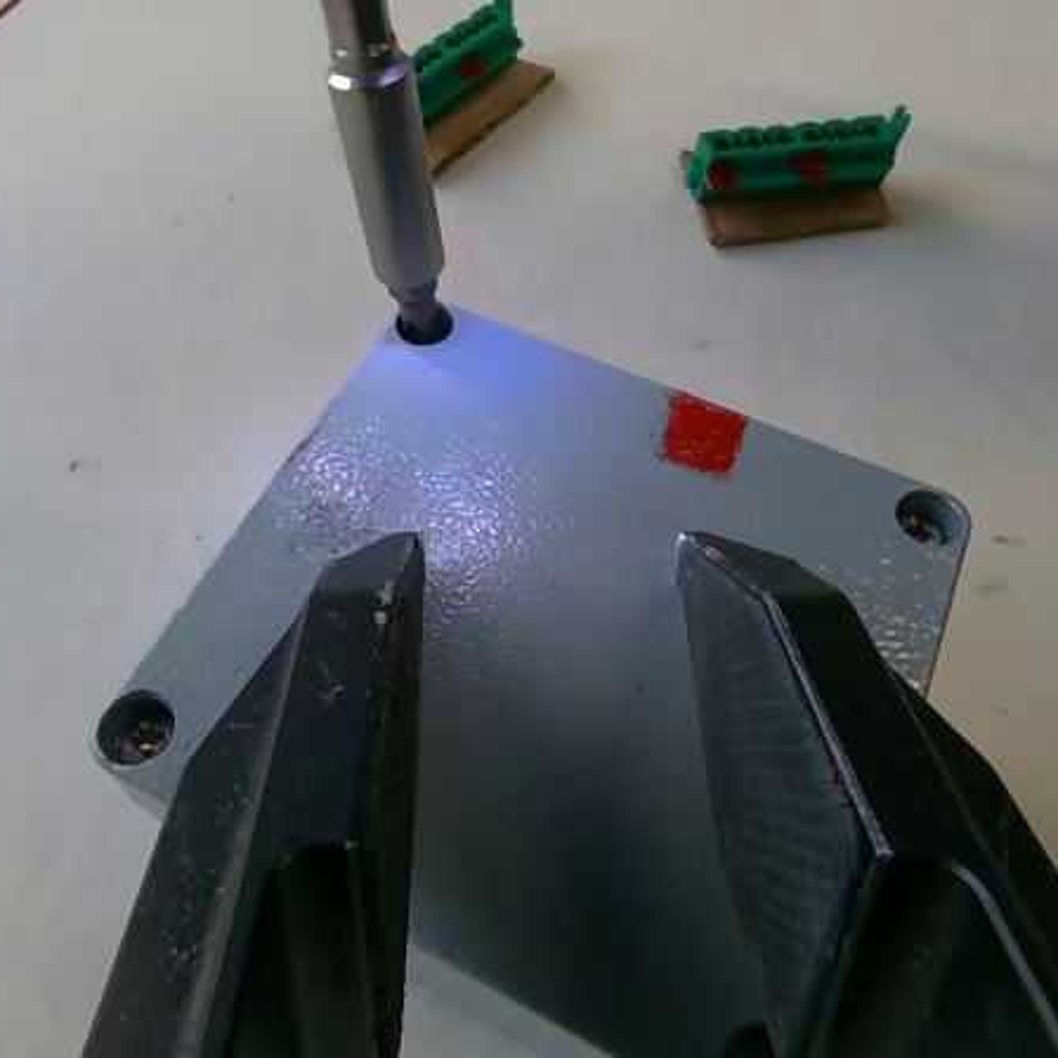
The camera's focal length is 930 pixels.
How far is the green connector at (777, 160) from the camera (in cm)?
20.4
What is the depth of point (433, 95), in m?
0.213
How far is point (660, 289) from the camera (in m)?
0.203
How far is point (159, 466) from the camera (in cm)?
17.6
